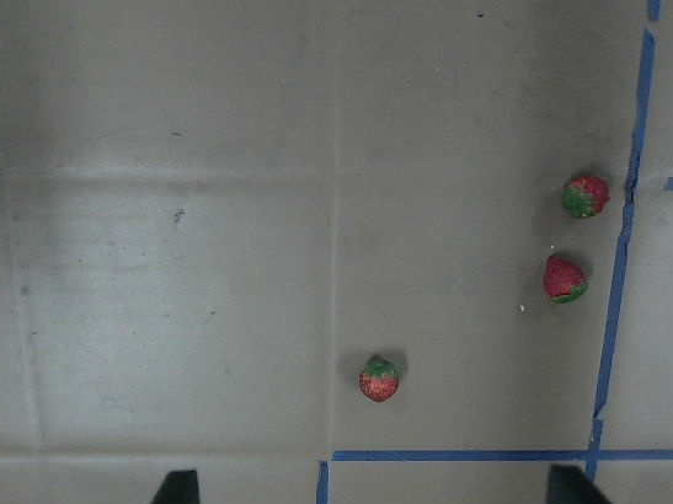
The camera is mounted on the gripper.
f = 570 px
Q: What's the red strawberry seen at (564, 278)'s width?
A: 3.4 centimetres.
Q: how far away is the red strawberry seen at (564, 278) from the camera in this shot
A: 43.8 centimetres.
